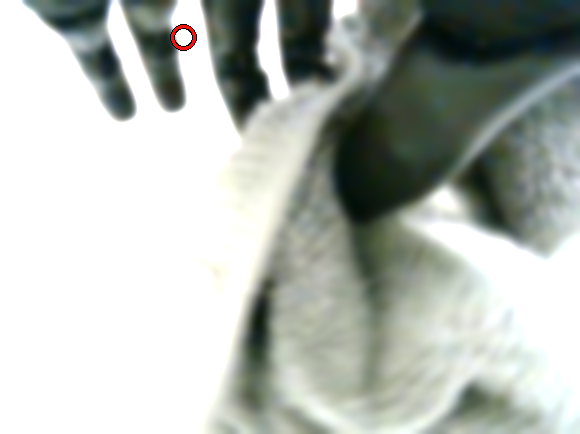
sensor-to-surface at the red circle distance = 69.2 cm
